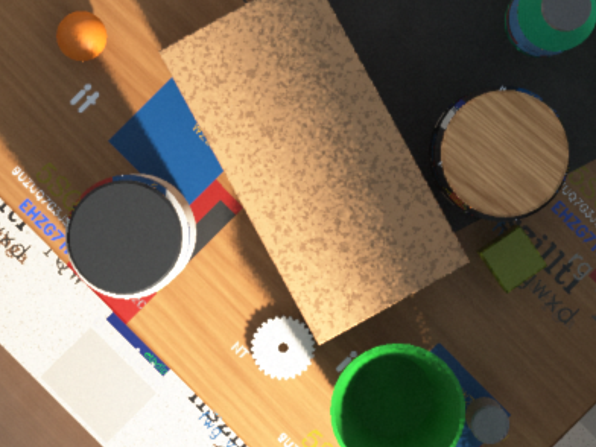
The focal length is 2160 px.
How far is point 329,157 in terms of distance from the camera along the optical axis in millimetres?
1415

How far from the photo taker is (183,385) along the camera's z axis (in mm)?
2210

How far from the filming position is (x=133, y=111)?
1.501 metres

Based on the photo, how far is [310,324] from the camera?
1.418m

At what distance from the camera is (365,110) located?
1.414 metres

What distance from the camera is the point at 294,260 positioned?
4.649 ft

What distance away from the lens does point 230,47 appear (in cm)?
141.3

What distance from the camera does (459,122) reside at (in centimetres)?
140.0
